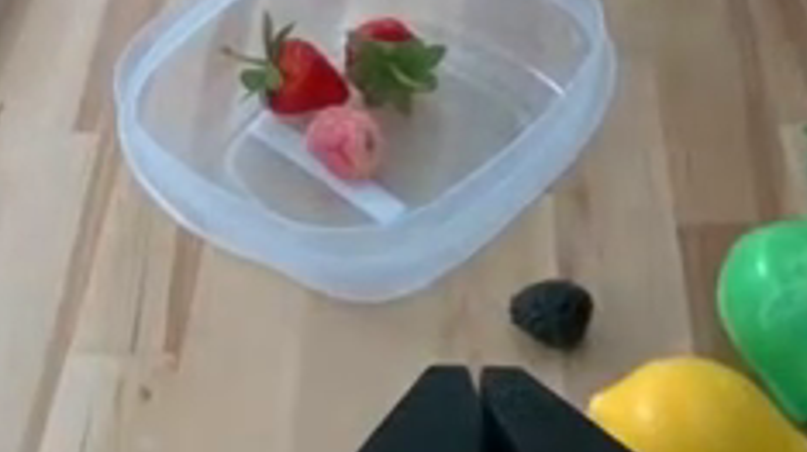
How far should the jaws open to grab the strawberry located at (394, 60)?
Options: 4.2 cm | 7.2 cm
4.2 cm
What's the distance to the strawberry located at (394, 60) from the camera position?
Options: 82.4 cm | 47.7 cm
47.7 cm
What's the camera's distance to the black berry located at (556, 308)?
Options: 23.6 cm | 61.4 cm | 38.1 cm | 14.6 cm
38.1 cm
